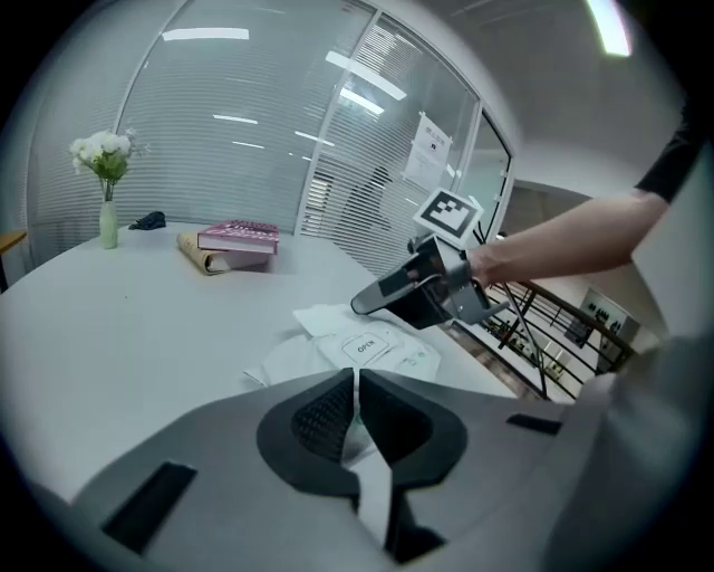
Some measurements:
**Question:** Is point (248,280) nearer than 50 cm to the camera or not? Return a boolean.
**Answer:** True

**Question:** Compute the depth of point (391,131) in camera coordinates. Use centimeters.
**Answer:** About 76.2 cm

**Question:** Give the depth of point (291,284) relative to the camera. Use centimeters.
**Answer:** About 34.0 cm

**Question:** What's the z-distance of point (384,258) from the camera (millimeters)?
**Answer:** About 1171 mm

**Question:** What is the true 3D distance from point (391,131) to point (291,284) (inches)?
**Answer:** About 41.1 in

